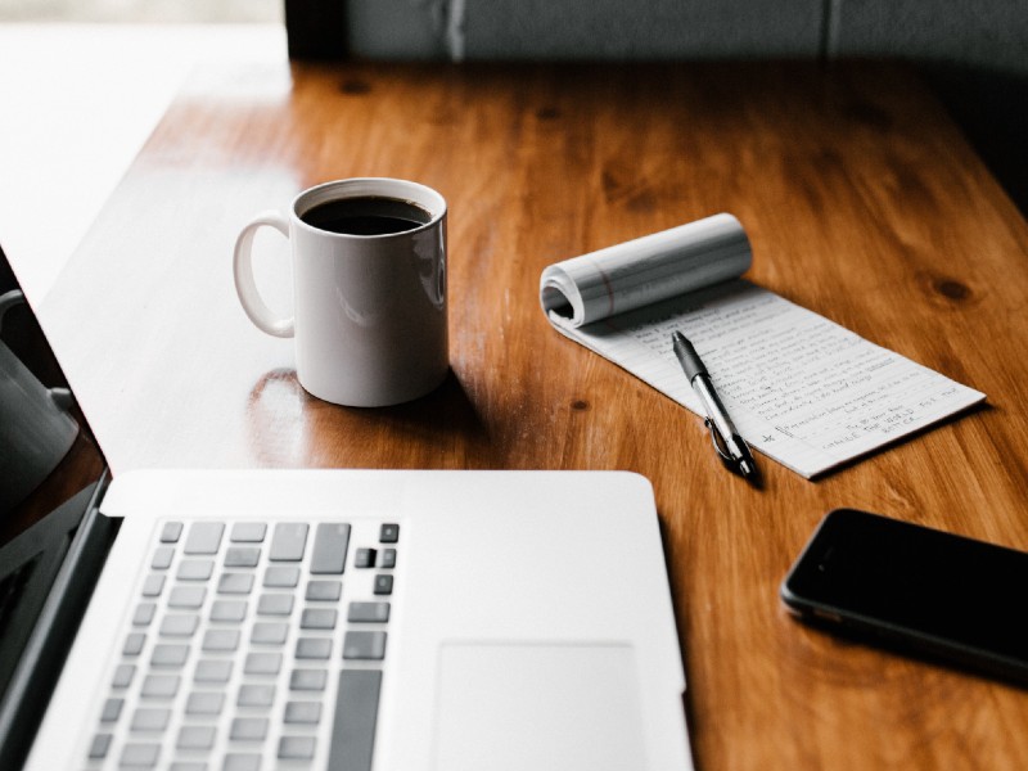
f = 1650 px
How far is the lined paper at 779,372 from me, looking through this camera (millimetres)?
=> The lined paper at 779,372 is at a depth of 876 mm.
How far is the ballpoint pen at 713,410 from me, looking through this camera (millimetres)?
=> The ballpoint pen at 713,410 is at a depth of 830 mm.
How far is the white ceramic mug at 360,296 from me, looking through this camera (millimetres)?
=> The white ceramic mug at 360,296 is at a depth of 803 mm.
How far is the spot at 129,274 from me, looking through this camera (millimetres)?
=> The spot at 129,274 is at a depth of 957 mm.
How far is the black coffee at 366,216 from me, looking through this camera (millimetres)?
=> The black coffee at 366,216 is at a depth of 838 mm.
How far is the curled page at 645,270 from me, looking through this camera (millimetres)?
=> The curled page at 645,270 is at a depth of 932 mm.
